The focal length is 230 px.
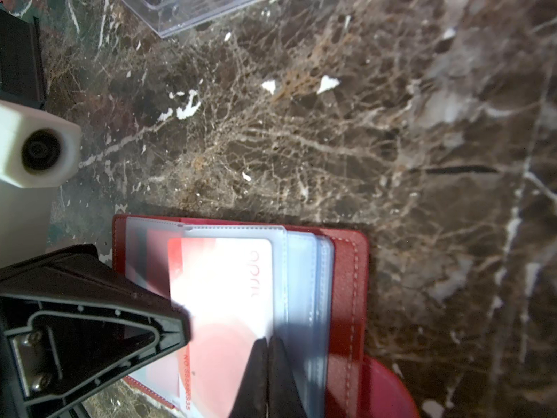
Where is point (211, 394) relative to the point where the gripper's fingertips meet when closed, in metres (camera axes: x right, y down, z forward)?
(-0.024, 0.026, 0.010)

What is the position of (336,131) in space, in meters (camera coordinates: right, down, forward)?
(0.022, -0.028, 0.093)

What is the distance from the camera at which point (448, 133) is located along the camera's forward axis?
0.250ft

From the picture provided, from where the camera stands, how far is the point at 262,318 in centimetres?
9.3

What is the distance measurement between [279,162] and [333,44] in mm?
48

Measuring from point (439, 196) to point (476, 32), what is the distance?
0.151ft

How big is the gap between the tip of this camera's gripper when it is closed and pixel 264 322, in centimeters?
1.1

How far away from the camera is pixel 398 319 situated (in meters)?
0.080

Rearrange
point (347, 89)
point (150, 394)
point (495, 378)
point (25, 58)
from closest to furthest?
point (495, 378) < point (347, 89) < point (150, 394) < point (25, 58)

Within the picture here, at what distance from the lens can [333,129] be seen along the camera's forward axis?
94 millimetres

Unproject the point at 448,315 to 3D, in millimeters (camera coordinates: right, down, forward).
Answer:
(52, 31, 74)

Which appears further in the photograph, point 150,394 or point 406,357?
point 150,394

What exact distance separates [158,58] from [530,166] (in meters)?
0.192

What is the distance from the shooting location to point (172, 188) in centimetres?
14.3

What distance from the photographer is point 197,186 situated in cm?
13.2

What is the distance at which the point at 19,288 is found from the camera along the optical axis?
9.3 cm

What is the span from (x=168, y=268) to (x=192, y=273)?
2.5 centimetres

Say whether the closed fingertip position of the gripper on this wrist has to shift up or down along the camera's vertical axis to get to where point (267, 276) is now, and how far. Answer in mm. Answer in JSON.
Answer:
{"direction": "up", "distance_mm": 28}

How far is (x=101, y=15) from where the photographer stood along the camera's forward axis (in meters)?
0.199

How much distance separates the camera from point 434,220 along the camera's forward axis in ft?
0.252

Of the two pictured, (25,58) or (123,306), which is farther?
(25,58)

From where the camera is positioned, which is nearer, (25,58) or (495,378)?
(495,378)

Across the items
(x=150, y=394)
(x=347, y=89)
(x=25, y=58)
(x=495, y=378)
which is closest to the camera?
(x=495, y=378)

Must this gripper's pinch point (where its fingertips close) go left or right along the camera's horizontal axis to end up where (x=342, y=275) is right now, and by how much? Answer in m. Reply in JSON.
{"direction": "right", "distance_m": 0.029}

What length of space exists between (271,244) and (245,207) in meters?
0.029

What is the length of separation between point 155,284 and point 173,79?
0.118 meters

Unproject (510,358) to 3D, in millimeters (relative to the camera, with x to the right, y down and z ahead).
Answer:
(64, 38, 67)
